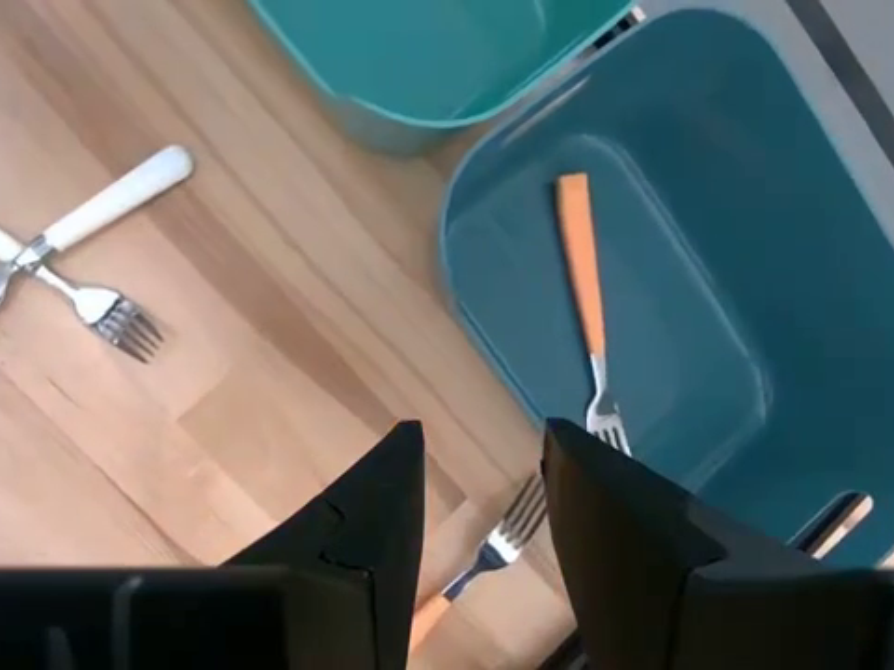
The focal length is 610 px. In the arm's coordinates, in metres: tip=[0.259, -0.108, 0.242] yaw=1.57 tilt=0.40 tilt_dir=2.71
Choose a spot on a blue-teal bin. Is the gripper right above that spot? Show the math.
Blue-teal bin: at (885, 373)
Spot straight below the gripper: (377, 371)
Gap right in the image ≈ 0.269 m
Gap up in the image ≈ 0.000 m
Image right, in the arm's axes = (cos(yaw), sin(yaw)) = (cos(1.57), sin(1.57)) = (0.001, 1.000)
Image up, in the arm's axes = (-sin(yaw), cos(yaw)) = (-1.000, 0.001)
Move = gap right × image right + gap up × image up = 0.269 × (0.001, 1.000) + 0.000 × (-1.000, 0.001) = (0.000, 0.269) m
Target = tip + move = (0.259, -0.108) + (0.000, 0.269) = (0.259, 0.161) m
Length of the move = √(0.000² + 0.269²) = 0.269 m
Lined up (within 0.02 m)? 0.269 ≥ 0.02, so no
